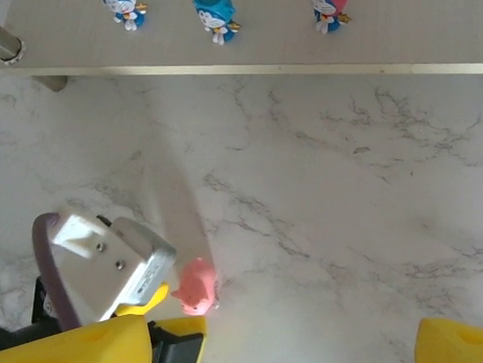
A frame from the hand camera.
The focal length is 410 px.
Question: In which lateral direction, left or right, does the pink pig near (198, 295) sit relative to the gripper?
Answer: My answer: left.

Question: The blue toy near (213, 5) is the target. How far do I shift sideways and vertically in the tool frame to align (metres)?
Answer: The gripper should go 0.054 metres left and 0.062 metres up.

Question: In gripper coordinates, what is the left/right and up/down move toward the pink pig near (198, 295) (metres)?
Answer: Move 0.071 metres left and 0.159 metres down.

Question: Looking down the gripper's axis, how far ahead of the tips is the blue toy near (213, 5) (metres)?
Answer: Around 0.270 metres to go.

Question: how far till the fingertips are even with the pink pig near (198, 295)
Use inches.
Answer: Close to 7.9 inches.

